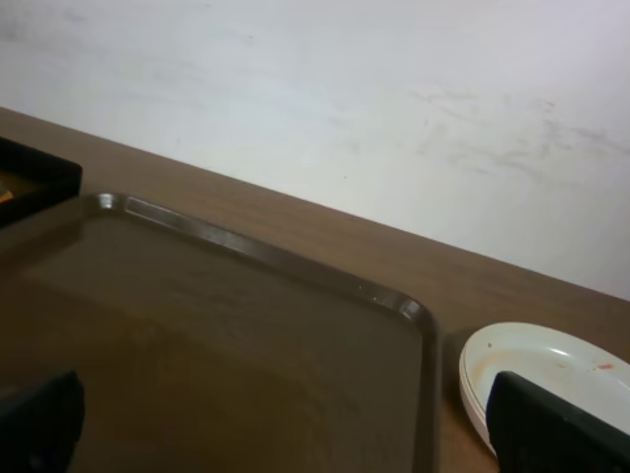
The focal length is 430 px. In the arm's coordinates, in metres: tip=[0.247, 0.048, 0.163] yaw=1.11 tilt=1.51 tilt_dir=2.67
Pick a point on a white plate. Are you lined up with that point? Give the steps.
White plate: pixel (557, 360)
Going straight down, the gripper lands: below the picture
Gap right in the picture ≈ 0.296 m
Gap up in the picture ≈ 0.233 m
Picture right, in the arm's axes = (cos(yaw), sin(yaw)) = (cos(1.11), sin(1.11)) = (0.445, 0.896)
Picture up, in the arm's axes = (-sin(yaw), cos(yaw)) = (-0.896, 0.445)
Move = gap right × picture right + gap up × picture up = 0.296 × (0.445, 0.896) + 0.233 × (-0.896, 0.445) = (-0.077, 0.369) m
Goal = tip + move = (0.247, 0.048) + (-0.077, 0.369) = (0.170, 0.417) m
Distance to move = √((-0.077)² + 0.369²) = 0.377 m
Lined up (within 0.02 m)? 0.377 ≥ 0.02, so no
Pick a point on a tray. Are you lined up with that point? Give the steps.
Tray: pixel (253, 360)
Going straight down, the gripper lands: below the picture
Gap right in the picture ≈ 0.009 m
Gap up in the picture ≈ 0.188 m
Picture right, in the arm's axes = (cos(yaw), sin(yaw)) = (cos(1.11), sin(1.11)) = (0.445, 0.896)
Picture up, in the arm's axes = (-sin(yaw), cos(yaw)) = (-0.896, 0.445)
Move = gap right × picture right + gap up × picture up = 0.009 × (0.445, 0.896) + 0.188 × (-0.896, 0.445) = (-0.164, 0.092) m
Goal = tip + move = (0.247, 0.048) + (-0.164, 0.092) = (0.083, 0.140) m
Distance to move = √((-0.164)² + 0.092²) = 0.188 m
Lined up (within 0.02 m)? 0.188 ≥ 0.02, so no
